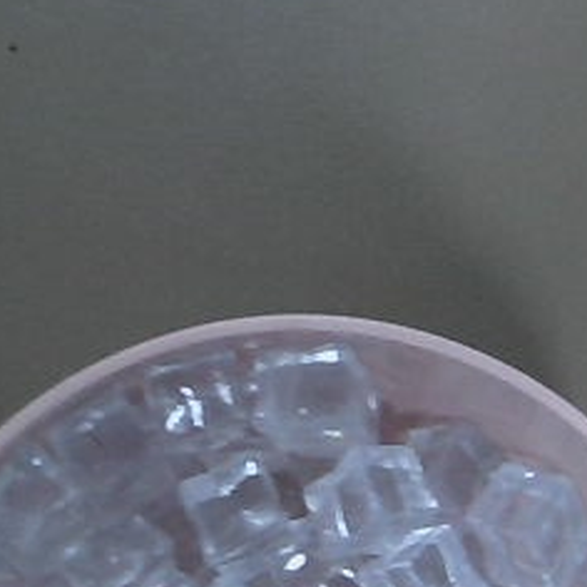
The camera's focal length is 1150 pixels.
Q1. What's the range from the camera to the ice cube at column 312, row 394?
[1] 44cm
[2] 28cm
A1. 2

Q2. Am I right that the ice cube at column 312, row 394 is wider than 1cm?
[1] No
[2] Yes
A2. 2

